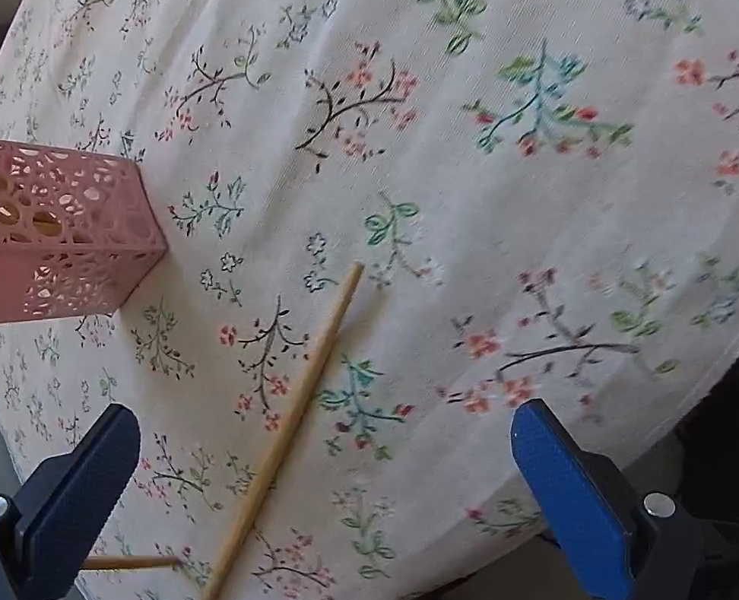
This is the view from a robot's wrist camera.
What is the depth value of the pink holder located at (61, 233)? 176mm
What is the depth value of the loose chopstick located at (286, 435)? 194mm
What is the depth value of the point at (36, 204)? 167mm
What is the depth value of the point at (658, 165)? 124mm
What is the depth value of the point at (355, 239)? 178mm
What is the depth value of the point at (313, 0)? 178mm
